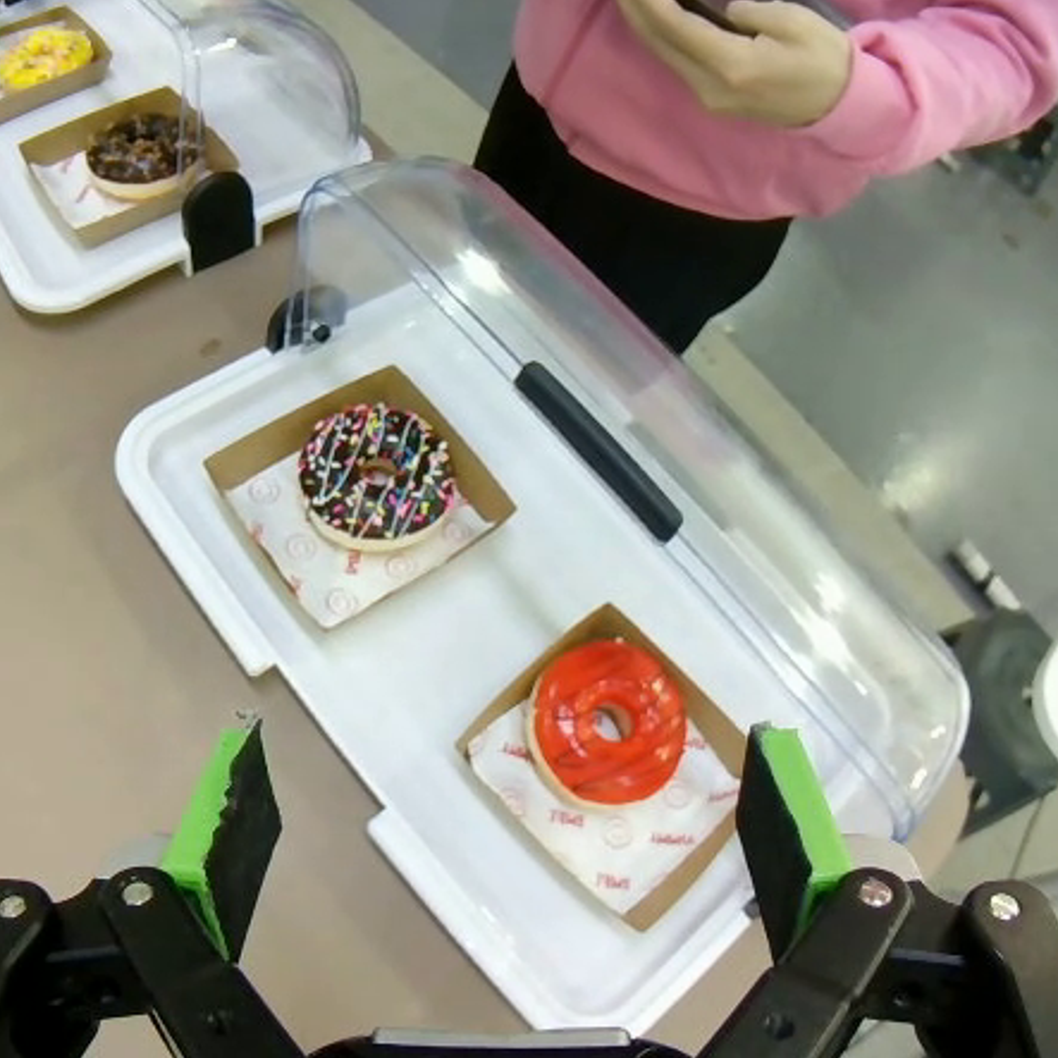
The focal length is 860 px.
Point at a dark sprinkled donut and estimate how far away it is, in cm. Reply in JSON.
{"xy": [134, 149], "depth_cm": 60.6}
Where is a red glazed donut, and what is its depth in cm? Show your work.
Position in the image: (612, 679)
Edges: (571, 653), (643, 799)
Apparent span = √((643 − 571)² + (799 − 653)²) = 163 px
Physical span ≈ 9.1 cm
Depth = focal length × physical span / apparent span = 860 × 9.1 / 163 = 48.0 cm
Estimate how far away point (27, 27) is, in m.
0.681
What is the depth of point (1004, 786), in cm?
117.6
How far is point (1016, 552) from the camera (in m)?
1.959
